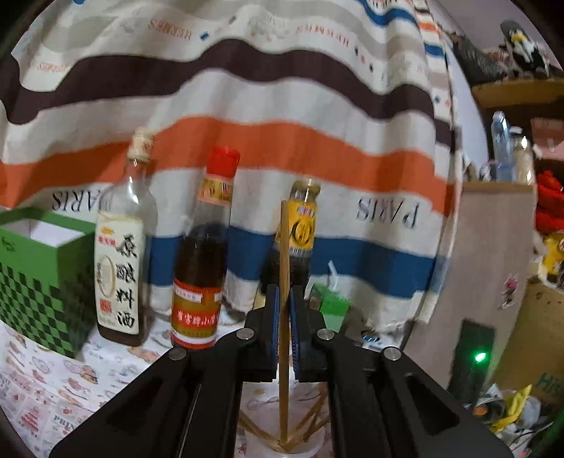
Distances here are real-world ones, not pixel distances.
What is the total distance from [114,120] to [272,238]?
0.272 m

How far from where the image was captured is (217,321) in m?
0.244

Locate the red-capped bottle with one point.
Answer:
(202,253)

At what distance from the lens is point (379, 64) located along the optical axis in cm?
29.6

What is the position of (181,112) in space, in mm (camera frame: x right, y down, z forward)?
(-121, -143, 218)

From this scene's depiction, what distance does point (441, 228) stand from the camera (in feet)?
1.044

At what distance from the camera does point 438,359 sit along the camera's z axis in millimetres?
258

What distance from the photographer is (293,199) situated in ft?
0.849

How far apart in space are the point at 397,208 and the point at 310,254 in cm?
13.7

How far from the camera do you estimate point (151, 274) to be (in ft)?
0.764

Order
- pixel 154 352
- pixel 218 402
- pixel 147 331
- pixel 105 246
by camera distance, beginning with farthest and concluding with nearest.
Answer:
1. pixel 147 331
2. pixel 154 352
3. pixel 105 246
4. pixel 218 402

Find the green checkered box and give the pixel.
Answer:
(41, 281)

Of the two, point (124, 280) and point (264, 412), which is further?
point (264, 412)

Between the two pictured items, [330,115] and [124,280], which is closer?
[124,280]

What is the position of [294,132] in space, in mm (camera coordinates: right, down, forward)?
(16, -119, 249)

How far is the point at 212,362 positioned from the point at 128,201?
0.649ft

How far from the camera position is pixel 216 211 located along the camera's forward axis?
232mm

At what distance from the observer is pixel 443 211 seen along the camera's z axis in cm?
31.6

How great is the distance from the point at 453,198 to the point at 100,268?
52.8cm
